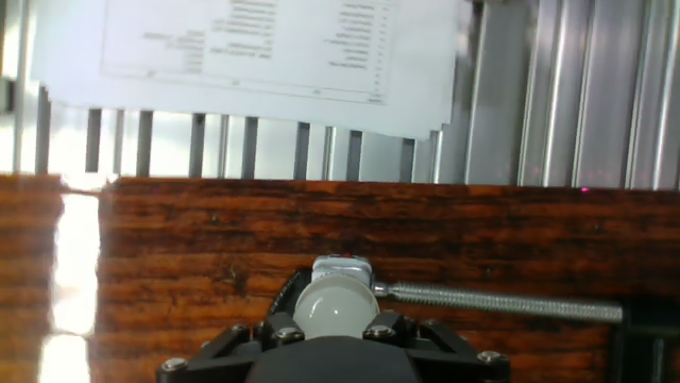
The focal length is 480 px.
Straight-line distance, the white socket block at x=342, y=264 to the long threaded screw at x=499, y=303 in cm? 11.4 centimetres
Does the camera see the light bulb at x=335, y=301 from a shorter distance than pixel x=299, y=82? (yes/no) Yes
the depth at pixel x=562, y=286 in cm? 35.5 centimetres
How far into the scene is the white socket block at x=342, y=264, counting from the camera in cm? 33.6 centimetres
